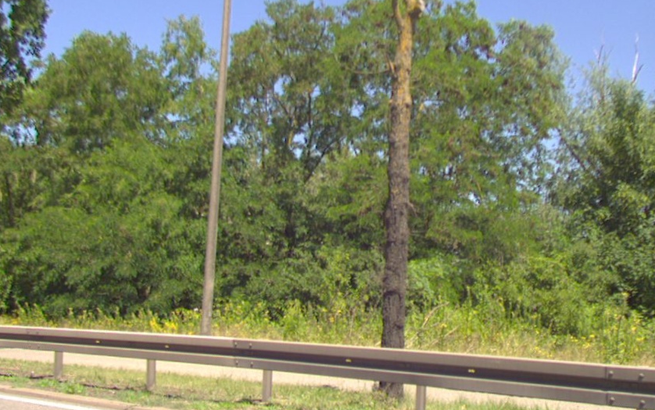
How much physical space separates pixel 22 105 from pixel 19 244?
630 inches

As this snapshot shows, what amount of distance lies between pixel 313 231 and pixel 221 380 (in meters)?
21.7

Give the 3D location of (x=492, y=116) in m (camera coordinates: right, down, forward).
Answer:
(5.14, -2.62, 24.58)

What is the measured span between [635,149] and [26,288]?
24.0m

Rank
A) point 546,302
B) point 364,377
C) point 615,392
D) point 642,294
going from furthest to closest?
point 642,294 → point 546,302 → point 364,377 → point 615,392

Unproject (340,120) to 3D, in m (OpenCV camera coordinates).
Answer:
(0.41, -2.65, 25.65)

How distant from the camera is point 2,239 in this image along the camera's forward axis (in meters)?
31.9

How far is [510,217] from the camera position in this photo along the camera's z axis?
2355 centimetres

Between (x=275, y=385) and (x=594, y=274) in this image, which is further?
(x=594, y=274)

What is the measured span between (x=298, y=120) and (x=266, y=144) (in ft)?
5.57

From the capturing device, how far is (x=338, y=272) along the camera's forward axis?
20275mm

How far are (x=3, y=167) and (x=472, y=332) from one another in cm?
2539

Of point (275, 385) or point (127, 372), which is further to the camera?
point (127, 372)

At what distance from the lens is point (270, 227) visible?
25.5 m

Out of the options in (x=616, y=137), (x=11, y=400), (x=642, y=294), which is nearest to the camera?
(x=11, y=400)

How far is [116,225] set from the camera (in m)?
24.1

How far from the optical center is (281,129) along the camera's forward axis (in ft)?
90.1

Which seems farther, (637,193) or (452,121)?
(452,121)

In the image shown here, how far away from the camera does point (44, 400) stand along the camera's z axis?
9.26 meters

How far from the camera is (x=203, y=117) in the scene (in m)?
30.5

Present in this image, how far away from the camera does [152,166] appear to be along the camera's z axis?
26.6m

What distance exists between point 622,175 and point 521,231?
3634 millimetres

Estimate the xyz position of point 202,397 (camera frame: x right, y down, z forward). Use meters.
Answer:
(-1.51, 2.24, 9.24)
